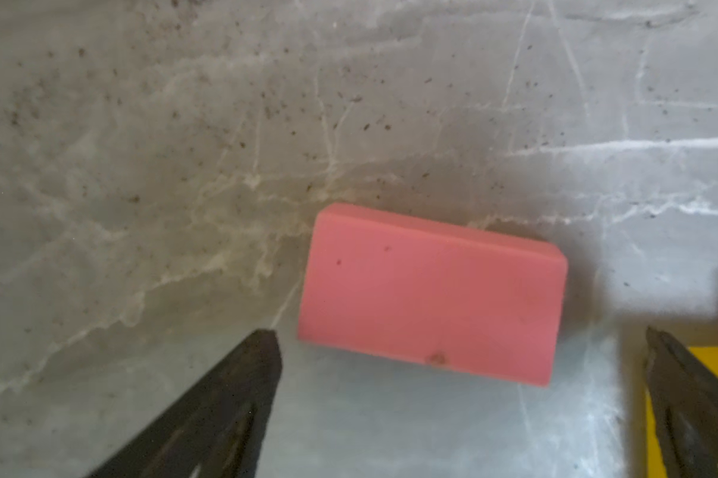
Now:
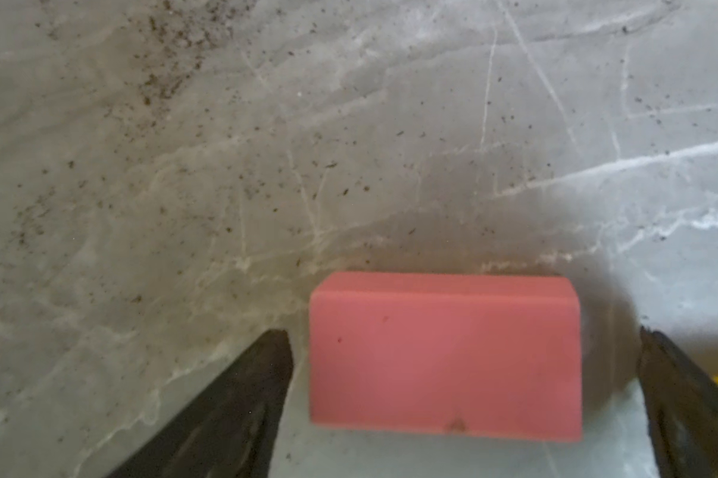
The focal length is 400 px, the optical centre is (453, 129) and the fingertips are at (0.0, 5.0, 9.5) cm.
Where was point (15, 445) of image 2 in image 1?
out of view
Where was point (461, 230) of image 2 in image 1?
[472, 181]
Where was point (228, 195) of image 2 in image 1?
[246, 111]
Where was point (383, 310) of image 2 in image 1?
[387, 241]
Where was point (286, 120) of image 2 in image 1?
[317, 48]
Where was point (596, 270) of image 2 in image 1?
[590, 236]
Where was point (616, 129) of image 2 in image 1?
[627, 111]
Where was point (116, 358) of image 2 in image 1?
[103, 255]
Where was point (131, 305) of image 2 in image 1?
[127, 205]
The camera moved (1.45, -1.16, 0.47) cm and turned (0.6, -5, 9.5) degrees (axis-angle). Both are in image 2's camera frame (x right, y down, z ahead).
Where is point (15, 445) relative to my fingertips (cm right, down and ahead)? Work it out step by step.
Same point in image 1: out of view, so can't triangulate
Estimated depth ≈ 11.2 cm
Right of the camera ≈ -12.3 cm
Down from the camera ≈ 8.3 cm
Offset = (right, down, depth) - fingertips = (-12.3, 8.3, 11.2) - (0.0, 5.0, 9.5) = (-12.3, 3.3, 1.7) cm
Would the fingertips close on that exact spot? no
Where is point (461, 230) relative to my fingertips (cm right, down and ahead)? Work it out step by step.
Same point in image 1: (472, 181)
Lens distortion: small
Corrected for the turn = (472, 181) rotated by (-0.6, 5, -9.5) degrees = (516, 179)
Shift in x = 516 - 461 = 55 px
Pixels from centre = 516 - 453 = 63 px
Depth = (focal length · move right - pixels from centre · move ahead) / shift = (400 · 1.45 - 63 · 0.47) / 55 = (580 - 29.61) / 55 = 550.39 / 55 = 10.0 cm
Right of the camera = (x - centre x) · depth / focal length = (461 - 453) · 10.0 / 400 = 0.2 cm
Down from the camera = (y - centre y) · depth / focal length = (230 - 129) · 10.0 / 400 = 2.5 cm
Offset = (right, down, depth) - fingertips = (0.2, 2.5, 10.0) - (0.0, 5.0, 9.5) = (0.2, -2.5, 0.5) cm
Would the fingertips close on that exact spot? no
